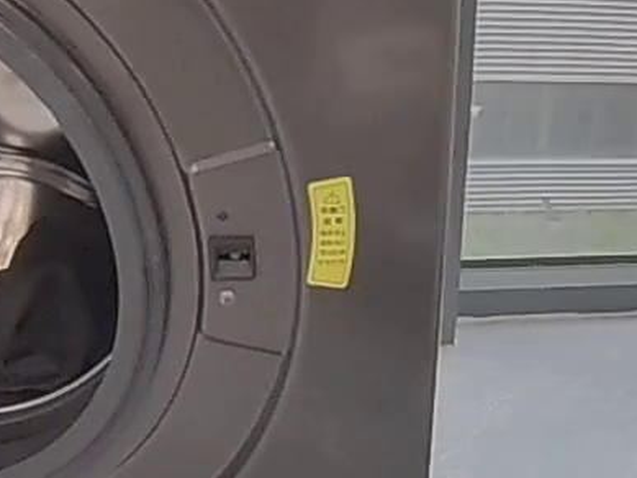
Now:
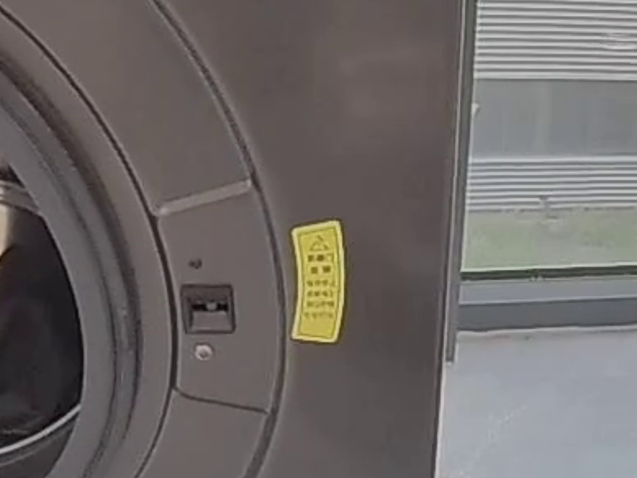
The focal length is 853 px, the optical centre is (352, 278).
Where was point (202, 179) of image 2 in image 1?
[229, 139]
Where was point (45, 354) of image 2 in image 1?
[72, 315]
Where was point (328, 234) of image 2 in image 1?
[340, 189]
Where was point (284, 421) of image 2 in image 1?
[297, 363]
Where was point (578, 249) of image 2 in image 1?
[575, 238]
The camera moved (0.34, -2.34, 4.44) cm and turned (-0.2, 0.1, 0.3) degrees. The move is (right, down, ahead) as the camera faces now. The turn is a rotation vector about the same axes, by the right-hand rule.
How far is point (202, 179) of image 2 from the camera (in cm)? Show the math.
In image 1: (229, 139)
Lens distortion: small
Corrected for the turn = (229, 139) rotated by (0.2, -0.1, -0.3) degrees = (227, 137)
Parallax in y = 137 − 179 = -42 px
Pixels from centre = 137 − 278 = -141 px
Depth = (focal length × move down − pixels from centre × move ahead) / parallax = (853 × (-2.34) − (-141) × 4.44) / (-42) = (-1996.02 − (-626.04)) / (-42) = -1369.98 / (-42) = 32.6 cm
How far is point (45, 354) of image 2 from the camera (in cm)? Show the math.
In image 1: (72, 315)
Lens distortion: too large to triangulate
Estimated depth ≈ 53.0 cm
